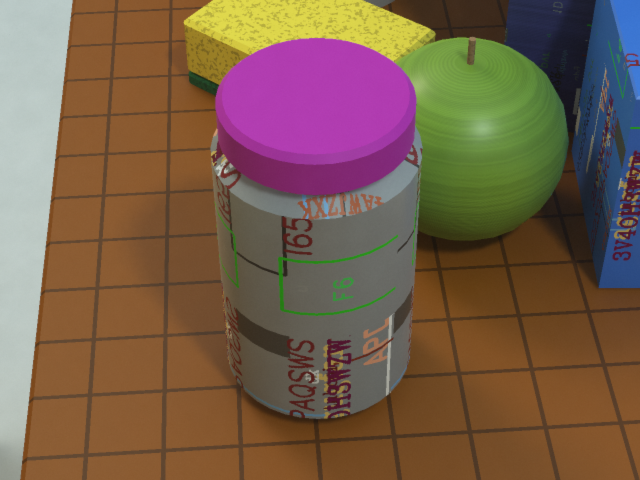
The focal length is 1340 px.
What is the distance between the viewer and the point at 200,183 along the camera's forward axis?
0.528m

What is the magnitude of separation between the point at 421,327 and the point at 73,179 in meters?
0.155

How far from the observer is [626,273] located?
1.571ft

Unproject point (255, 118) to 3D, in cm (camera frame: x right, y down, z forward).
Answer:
(-1.8, -3.4, 37.5)

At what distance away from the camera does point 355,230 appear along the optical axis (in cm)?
38.0

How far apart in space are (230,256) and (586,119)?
0.561ft

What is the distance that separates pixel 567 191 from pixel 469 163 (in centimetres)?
8.1

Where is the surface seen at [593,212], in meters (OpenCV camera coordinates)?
(0.100, -0.010, 0.494)

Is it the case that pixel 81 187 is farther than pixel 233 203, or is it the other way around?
pixel 81 187

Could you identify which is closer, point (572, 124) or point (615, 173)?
point (615, 173)

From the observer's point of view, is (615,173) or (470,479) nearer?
(470,479)

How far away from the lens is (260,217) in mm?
380

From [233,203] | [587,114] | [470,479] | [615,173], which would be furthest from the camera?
[587,114]

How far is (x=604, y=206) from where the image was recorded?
47.4 cm

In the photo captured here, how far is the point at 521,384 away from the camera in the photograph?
454 millimetres

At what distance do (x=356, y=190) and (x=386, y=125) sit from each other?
2.0 centimetres

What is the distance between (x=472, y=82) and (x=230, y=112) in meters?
0.116

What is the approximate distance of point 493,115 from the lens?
45.6 cm

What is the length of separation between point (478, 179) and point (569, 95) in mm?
97

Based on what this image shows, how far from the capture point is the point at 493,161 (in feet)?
1.499

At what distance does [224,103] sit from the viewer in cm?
38.0

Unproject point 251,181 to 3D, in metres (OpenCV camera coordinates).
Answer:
(-0.019, -0.017, 0.380)

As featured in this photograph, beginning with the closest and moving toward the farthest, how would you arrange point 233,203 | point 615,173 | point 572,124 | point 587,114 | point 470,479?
point 233,203 → point 470,479 → point 615,173 → point 587,114 → point 572,124
